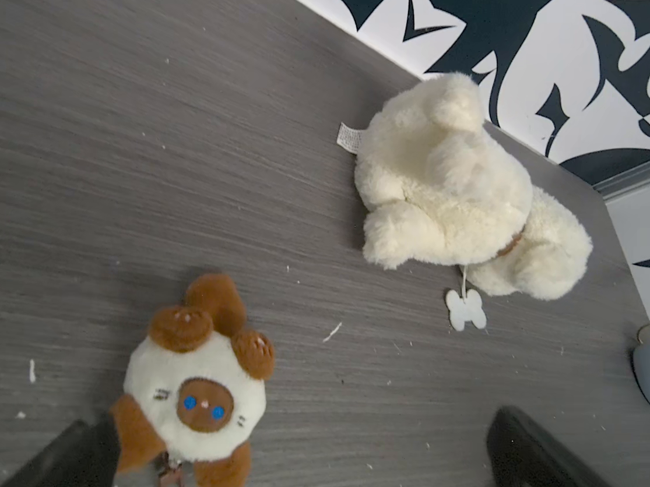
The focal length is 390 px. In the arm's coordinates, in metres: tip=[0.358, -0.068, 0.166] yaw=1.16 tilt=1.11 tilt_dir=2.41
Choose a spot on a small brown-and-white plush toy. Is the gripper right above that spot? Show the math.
Small brown-and-white plush toy: pixel (196, 401)
Where the gripper would land: (162, 444)
Offset right in the picture ≈ 0.012 m
Offset up in the picture ≈ 0.017 m
Picture right, in the arm's axes = (cos(yaw), sin(yaw)) = (cos(1.16), sin(1.16)) = (0.399, 0.917)
Picture up, in the arm's axes = (-sin(yaw), cos(yaw)) = (-0.917, 0.399)
Move = offset right × picture right + offset up × picture up = 0.012 × (0.399, 0.917) + 0.017 × (-0.917, 0.399) = (-0.011, 0.018) m
Target = tip + move = (0.358, -0.068) + (-0.011, 0.018) = (0.347, -0.050) m
Distance to move = √((-0.011)² + 0.018²) = 0.021 m
Lined up (within 0.02 m)? 0.021 ≥ 0.02, so no
